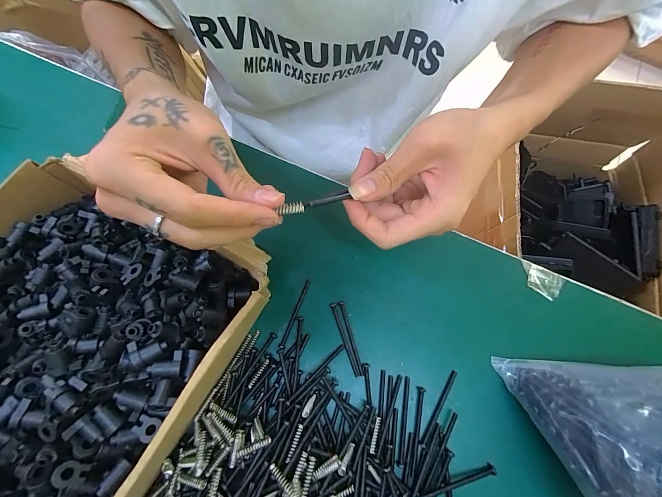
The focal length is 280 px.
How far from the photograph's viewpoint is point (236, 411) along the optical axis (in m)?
0.210

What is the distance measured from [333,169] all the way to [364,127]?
0.065 metres

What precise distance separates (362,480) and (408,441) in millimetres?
44

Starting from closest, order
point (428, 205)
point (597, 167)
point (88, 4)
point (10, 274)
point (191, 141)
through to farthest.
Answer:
point (191, 141)
point (428, 205)
point (10, 274)
point (88, 4)
point (597, 167)

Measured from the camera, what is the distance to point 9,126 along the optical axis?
1.026 ft

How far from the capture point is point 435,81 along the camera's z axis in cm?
24.7

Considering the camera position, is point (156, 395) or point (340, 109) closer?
point (156, 395)

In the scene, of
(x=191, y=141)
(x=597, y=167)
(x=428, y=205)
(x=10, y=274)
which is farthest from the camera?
(x=597, y=167)

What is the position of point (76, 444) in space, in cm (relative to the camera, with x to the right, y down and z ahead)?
(-15.5, 11.9, 17.0)

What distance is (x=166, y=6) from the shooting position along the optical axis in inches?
10.26

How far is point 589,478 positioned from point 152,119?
12.83 inches

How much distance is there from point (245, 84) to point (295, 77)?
52 mm

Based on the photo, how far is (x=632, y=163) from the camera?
2.524ft

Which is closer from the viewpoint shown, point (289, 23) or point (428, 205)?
point (428, 205)

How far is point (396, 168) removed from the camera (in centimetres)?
18.2

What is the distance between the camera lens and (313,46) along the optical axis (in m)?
0.238

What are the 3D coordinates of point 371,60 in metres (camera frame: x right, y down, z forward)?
(0.039, -0.178, 0.264)

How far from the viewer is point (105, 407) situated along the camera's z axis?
0.579ft

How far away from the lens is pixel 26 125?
1.035 feet

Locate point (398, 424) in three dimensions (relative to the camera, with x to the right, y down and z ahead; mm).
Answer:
(52, 137, 218)

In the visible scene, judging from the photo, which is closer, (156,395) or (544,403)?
(156,395)
